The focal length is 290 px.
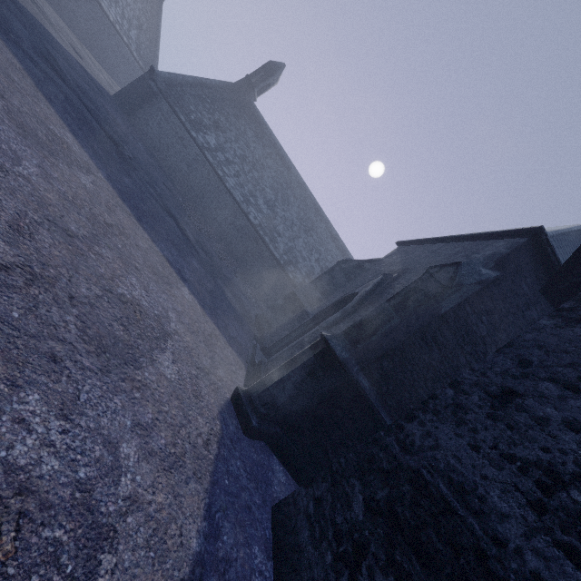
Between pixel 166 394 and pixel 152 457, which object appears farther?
pixel 166 394

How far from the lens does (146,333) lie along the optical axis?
4.69m

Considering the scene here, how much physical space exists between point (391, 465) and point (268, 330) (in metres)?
9.08

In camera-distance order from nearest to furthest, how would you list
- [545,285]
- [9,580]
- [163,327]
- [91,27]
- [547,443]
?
[9,580], [547,443], [163,327], [545,285], [91,27]

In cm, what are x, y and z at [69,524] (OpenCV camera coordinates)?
(-161, 171, 212)

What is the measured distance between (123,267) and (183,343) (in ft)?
5.94

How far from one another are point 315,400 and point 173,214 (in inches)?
409

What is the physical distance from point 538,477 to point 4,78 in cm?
1076

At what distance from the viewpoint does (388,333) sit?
5.86 metres

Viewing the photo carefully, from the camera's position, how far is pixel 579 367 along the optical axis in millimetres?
3727

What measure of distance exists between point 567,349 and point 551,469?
1.90 metres

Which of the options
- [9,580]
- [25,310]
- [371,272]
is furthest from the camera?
[371,272]

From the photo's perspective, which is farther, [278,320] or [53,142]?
[278,320]

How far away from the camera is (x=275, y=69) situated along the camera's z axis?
2480 centimetres

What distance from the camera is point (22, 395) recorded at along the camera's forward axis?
2.38 m

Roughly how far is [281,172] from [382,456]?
78.9 feet

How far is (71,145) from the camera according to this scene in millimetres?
6863

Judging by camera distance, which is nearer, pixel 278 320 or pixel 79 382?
pixel 79 382

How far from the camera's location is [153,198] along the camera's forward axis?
37.1 ft

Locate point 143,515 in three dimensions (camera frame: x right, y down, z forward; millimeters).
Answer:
(-1357, 2080, 2689)

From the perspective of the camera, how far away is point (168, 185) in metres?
16.8

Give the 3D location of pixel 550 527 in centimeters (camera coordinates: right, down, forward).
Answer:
(232, 212, 259)

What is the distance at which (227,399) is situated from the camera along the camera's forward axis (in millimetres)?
5887
